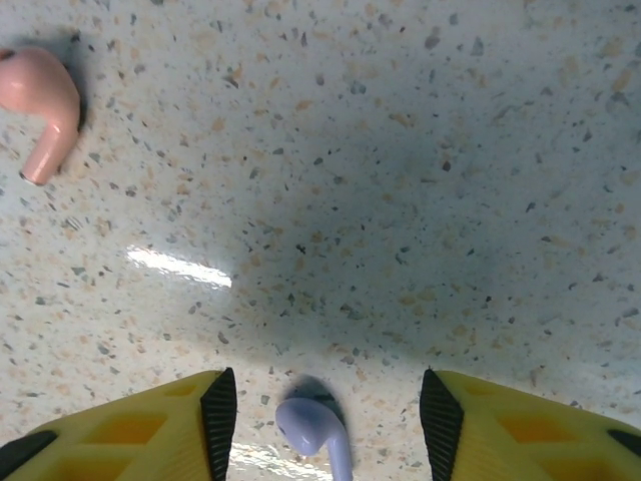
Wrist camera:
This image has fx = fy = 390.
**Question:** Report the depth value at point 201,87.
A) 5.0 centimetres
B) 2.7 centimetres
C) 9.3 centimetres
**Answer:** C)

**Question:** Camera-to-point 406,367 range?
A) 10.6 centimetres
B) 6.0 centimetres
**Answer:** A)

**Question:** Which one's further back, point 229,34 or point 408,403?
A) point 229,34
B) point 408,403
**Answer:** B)

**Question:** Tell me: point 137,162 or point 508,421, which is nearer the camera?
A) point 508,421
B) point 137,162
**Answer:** A)

